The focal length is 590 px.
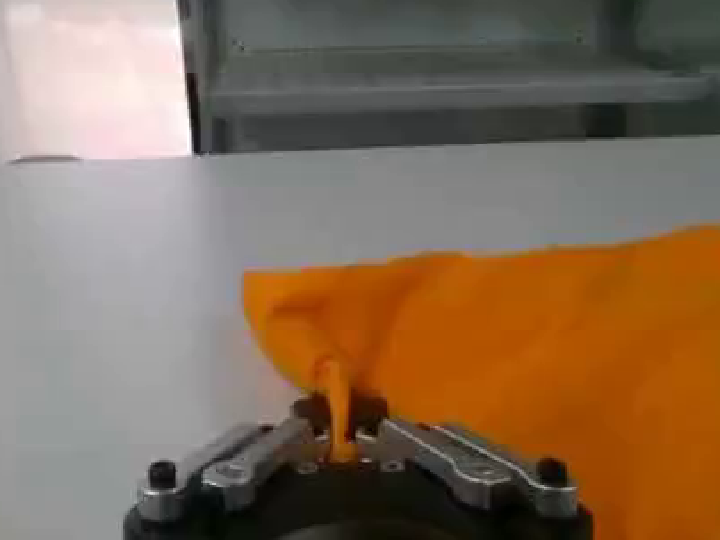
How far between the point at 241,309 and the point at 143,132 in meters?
1.408

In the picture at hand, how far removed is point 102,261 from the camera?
32.6 centimetres

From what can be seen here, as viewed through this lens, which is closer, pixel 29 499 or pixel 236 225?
pixel 29 499

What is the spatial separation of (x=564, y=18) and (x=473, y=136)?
326 mm

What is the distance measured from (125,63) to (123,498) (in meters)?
1.496

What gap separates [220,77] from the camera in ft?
3.542

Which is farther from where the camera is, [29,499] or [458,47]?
[458,47]

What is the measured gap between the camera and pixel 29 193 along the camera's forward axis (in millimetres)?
417

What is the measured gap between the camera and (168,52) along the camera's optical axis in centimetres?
144.1

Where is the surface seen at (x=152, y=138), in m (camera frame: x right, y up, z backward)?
(-0.562, 0.356, -1.537)

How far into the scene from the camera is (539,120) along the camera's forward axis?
4.802ft

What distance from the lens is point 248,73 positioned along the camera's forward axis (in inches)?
43.52

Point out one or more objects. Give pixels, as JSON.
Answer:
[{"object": "shirt", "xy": [587, 359]}]

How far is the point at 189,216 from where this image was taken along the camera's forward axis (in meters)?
0.385

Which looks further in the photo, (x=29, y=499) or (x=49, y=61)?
(x=49, y=61)

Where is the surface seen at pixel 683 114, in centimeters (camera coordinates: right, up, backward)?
(63.7, 30.8, -122.4)

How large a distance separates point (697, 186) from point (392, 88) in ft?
2.197

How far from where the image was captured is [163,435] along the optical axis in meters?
0.210
